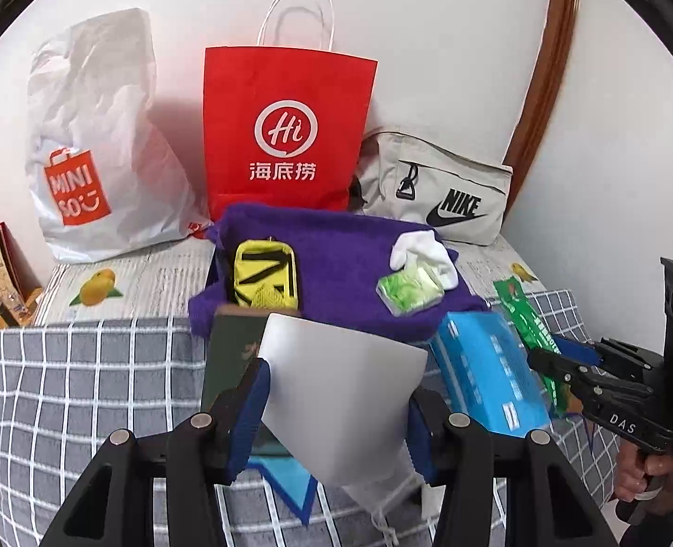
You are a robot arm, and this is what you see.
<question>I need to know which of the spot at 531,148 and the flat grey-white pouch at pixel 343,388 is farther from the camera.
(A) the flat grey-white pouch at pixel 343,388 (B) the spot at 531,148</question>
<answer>B</answer>
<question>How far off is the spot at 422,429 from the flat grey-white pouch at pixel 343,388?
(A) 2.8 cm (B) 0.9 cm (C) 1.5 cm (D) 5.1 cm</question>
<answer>A</answer>
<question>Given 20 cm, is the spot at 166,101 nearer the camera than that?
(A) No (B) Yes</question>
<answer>A</answer>
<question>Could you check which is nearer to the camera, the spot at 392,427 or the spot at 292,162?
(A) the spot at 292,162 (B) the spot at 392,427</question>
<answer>B</answer>
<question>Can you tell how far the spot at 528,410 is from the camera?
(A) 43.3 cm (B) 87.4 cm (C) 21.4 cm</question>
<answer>C</answer>
